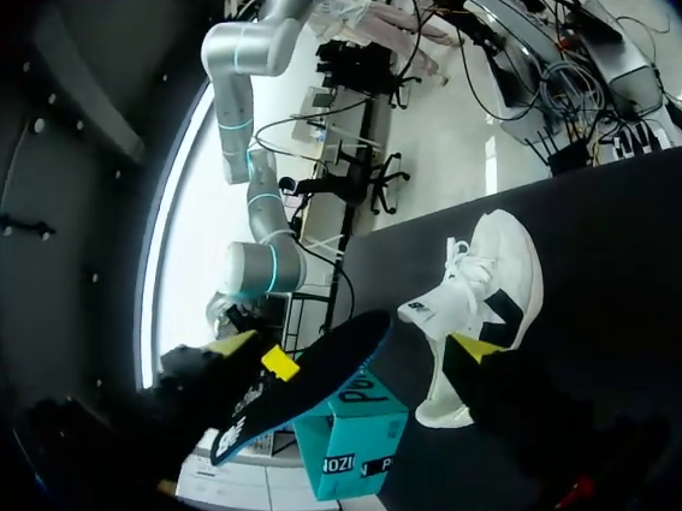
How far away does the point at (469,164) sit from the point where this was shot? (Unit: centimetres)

142.3

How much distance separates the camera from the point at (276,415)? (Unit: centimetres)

18.7

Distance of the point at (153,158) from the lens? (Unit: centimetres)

237.5

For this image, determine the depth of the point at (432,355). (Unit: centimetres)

42.0

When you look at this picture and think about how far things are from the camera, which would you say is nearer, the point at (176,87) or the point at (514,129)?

point at (514,129)

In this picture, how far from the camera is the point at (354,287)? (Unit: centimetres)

87.0

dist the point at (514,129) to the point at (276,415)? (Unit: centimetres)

114.5

